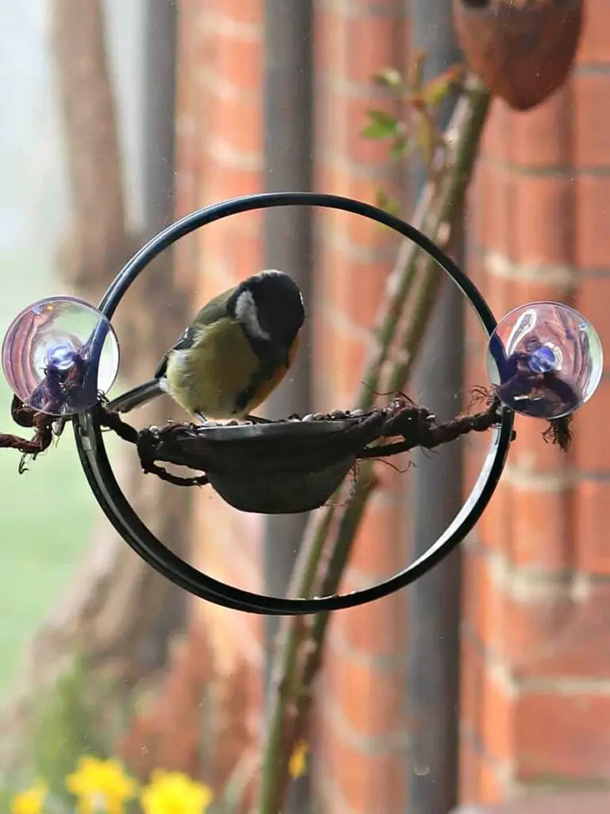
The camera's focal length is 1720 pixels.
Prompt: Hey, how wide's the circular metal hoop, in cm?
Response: 21.8 centimeters or so.

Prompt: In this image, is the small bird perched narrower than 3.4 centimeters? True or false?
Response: false

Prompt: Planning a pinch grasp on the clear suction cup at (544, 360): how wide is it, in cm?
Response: About 6.1 centimeters.

